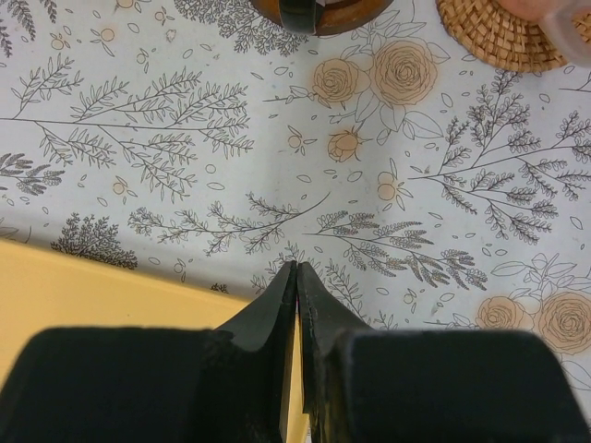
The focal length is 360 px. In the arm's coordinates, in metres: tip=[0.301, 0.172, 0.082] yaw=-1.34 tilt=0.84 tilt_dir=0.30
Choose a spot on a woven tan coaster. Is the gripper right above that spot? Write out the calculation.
Woven tan coaster: at (508, 41)
Going straight down, the gripper lands at: (308, 251)
Offset right in the image ≈ 0.116 m
Offset up in the image ≈ 0.121 m
Image right, in the arm's axes = (cos(yaw), sin(yaw)) = (cos(-1.34), sin(-1.34)) = (0.229, -0.973)
Image up, in the arm's axes = (-sin(yaw), cos(yaw)) = (0.973, 0.229)
Move = offset right × image right + offset up × image up = 0.116 × (0.229, -0.973) + 0.121 × (0.973, 0.229) = (0.144, -0.085) m
Target = tip + move = (0.301, 0.172) + (0.144, -0.085) = (0.445, 0.087) m
Distance to move = √(0.144² + (-0.085)²) = 0.167 m
Lined up (within 0.02 m)? 0.167 ≥ 0.02, so no
